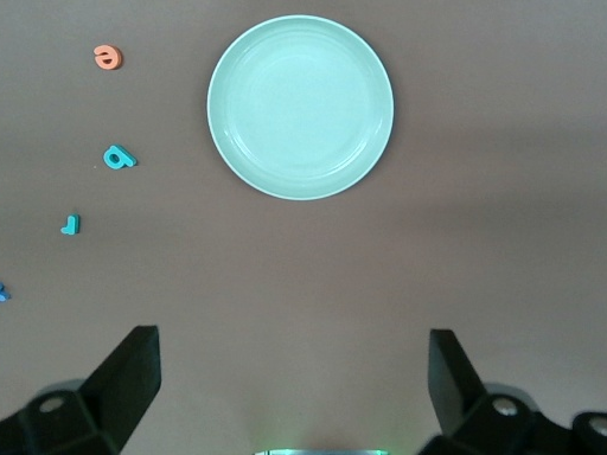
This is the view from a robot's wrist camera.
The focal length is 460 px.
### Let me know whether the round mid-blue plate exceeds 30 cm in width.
nope

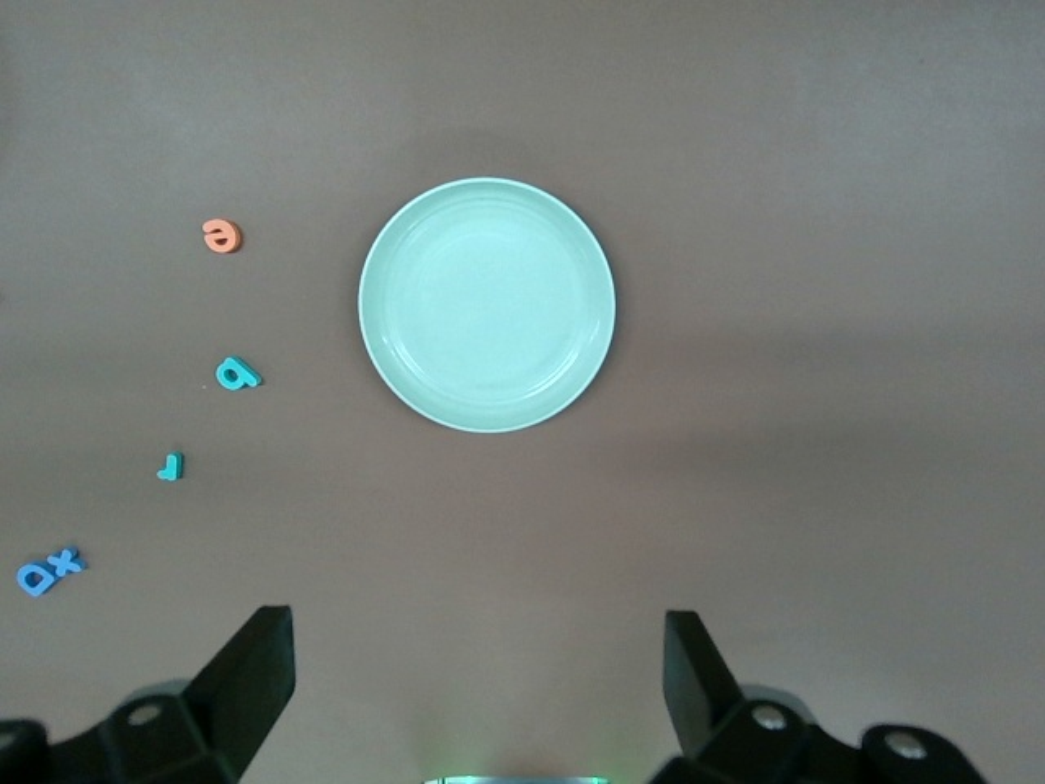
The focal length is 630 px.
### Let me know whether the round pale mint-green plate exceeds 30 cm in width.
nope

